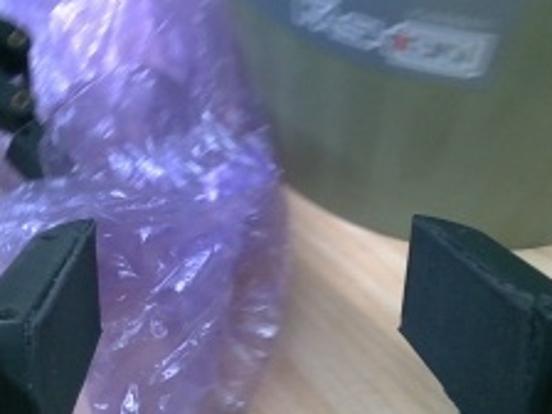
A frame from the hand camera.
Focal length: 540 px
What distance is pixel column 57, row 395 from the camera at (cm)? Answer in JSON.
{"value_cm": 7.1}
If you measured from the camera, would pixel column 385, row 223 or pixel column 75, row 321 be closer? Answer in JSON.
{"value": "pixel column 75, row 321"}
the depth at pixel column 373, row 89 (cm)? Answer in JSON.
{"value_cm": 14.4}
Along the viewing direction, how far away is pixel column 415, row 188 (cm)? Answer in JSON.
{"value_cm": 16.5}
